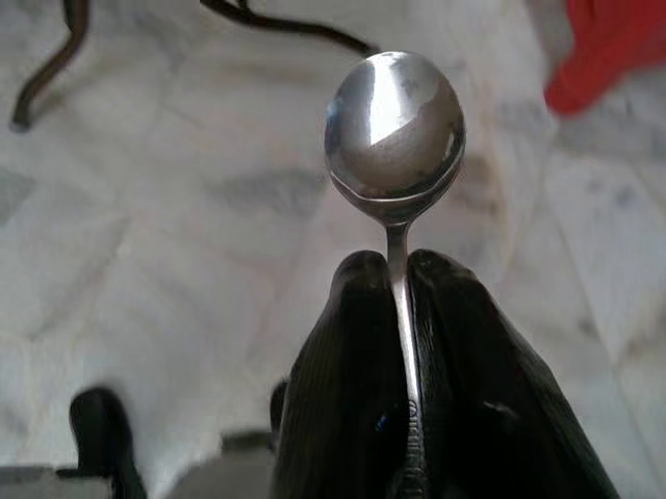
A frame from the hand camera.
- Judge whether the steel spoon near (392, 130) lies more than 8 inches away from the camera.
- nope
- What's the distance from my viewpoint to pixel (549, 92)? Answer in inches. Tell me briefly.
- Somewhere near 30.1 inches.
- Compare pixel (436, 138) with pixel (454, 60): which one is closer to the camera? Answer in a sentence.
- It looks like pixel (436, 138) is nearer.
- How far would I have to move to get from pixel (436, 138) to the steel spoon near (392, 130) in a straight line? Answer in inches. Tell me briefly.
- 0.4 inches
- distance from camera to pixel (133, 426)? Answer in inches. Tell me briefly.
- Estimated at 25.0 inches.
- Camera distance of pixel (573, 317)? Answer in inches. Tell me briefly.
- Around 26.3 inches.
